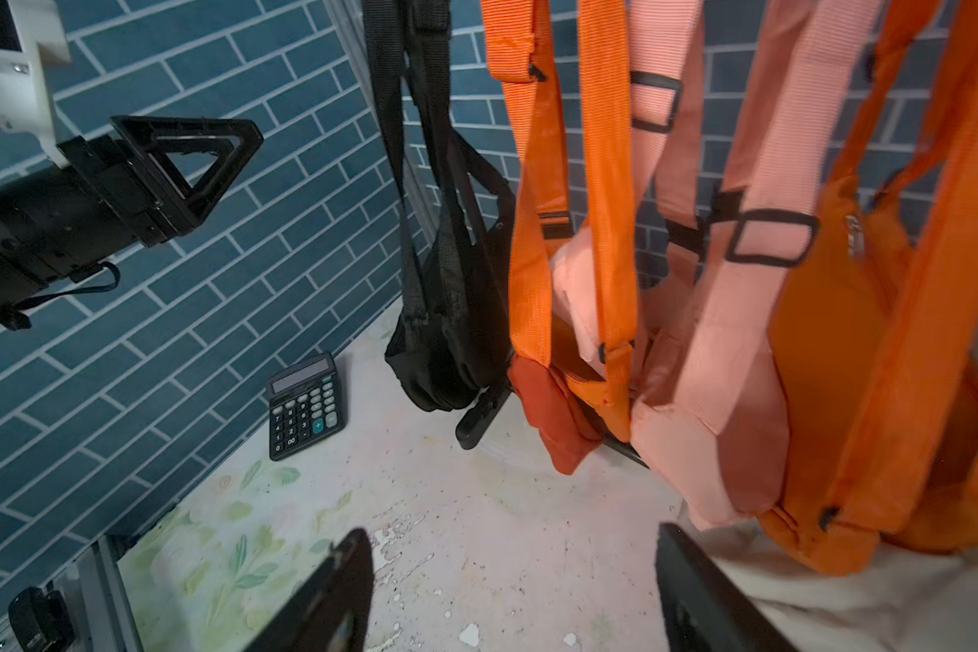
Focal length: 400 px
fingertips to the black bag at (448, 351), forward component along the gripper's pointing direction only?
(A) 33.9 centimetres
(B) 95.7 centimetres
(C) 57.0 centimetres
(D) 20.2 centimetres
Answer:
(A) 33.9 centimetres
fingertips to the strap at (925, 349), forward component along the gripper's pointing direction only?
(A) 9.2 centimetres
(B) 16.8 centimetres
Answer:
(A) 9.2 centimetres
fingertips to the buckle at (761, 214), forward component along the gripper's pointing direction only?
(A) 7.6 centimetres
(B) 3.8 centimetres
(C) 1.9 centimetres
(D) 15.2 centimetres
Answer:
(D) 15.2 centimetres
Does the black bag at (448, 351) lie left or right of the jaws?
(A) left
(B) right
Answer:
(A) left
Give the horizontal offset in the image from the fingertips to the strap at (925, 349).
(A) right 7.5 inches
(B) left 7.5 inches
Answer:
(A) right 7.5 inches
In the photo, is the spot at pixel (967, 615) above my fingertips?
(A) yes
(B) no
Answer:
(B) no
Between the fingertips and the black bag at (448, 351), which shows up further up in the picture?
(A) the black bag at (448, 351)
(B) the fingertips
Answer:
(A) the black bag at (448, 351)
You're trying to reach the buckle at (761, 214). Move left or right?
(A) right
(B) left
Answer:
(A) right
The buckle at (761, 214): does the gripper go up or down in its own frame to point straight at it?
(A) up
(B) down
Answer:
(A) up
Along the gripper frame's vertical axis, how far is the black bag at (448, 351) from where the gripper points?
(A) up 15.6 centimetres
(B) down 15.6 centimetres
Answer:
(B) down 15.6 centimetres
